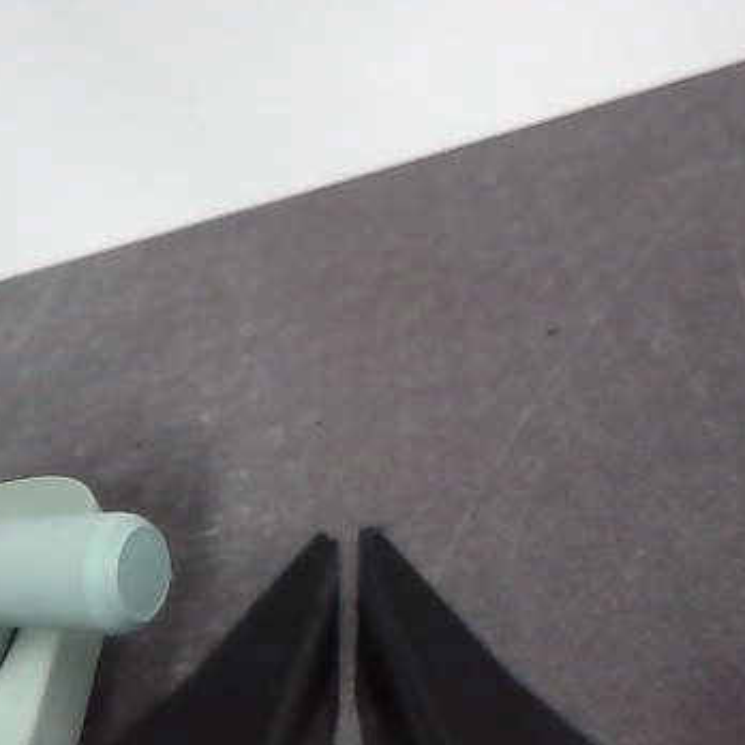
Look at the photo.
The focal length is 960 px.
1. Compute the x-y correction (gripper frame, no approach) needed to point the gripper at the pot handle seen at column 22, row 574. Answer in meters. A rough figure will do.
0.09 meters to the left / 0.08 meters down.
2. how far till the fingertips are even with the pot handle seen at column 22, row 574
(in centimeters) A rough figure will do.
11 centimeters.
